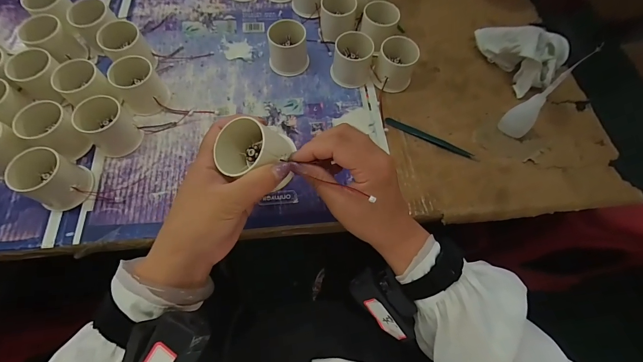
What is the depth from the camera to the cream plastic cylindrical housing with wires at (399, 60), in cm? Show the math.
Edge pixels: (405, 36), (385, 91)
True span parallel to the image plane: about 8.0 cm
Span in the image = sqrt((405 - 385)^2 + (91 - 36)^2) = 59 px
Focal length: about 310 px
Depth = focal length * true span / span in the image = 310 * 8.0 / 59 = 42.0 cm
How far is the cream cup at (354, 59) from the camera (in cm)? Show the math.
Edge pixels: (352, 30), (352, 88)
True span parallel to the image plane: about 7.8 cm
Span in the image = 88 - 30 = 58 px
Depth = focal length * true span / span in the image = 310 * 7.8 / 58 = 41.7 cm
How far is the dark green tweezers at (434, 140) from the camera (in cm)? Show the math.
Edge pixels: (384, 119), (473, 157)
True span parallel to the image plane: about 12.4 cm
Span in the image = sqrt((473 - 384)^2 + (157 - 119)^2) = 97 px
Depth = focal length * true span / span in the image = 310 * 12.4 / 97 = 39.6 cm
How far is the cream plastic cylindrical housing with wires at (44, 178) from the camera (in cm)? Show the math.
Edge pixels: (12, 158), (86, 198)
True span parallel to the image plane: about 9.0 cm
Span in the image = sqrt((86 - 12)^2 + (198 - 158)^2) = 84 px
Depth = focal length * true span / span in the image = 310 * 9.0 / 84 = 33.2 cm
